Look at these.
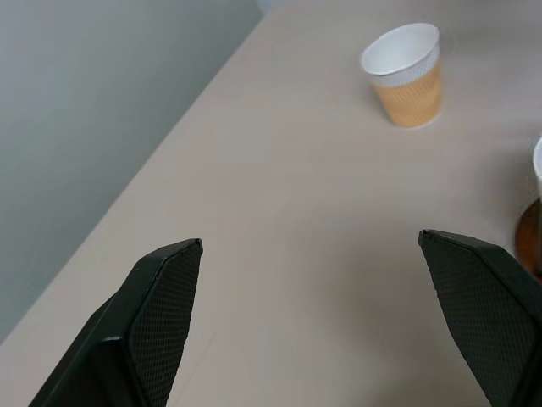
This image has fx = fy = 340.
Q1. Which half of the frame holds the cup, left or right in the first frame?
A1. right

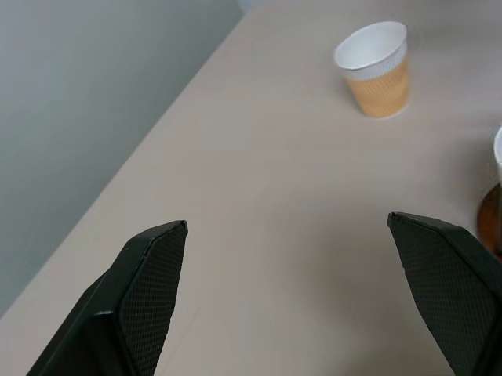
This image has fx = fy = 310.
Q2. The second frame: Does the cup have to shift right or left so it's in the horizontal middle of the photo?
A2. left

